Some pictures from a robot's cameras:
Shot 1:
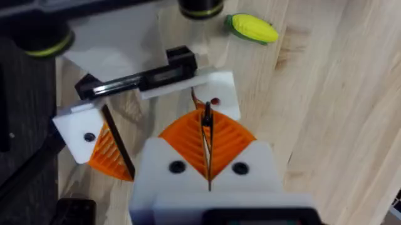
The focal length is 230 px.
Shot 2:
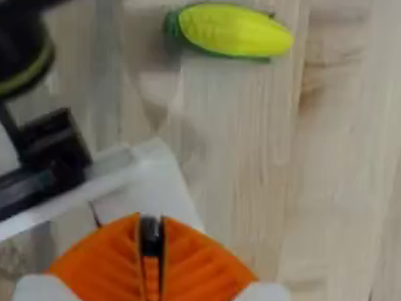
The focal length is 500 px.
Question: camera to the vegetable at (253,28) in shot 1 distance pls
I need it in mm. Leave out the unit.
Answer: 346

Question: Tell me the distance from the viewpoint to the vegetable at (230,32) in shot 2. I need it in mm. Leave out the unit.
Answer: 331

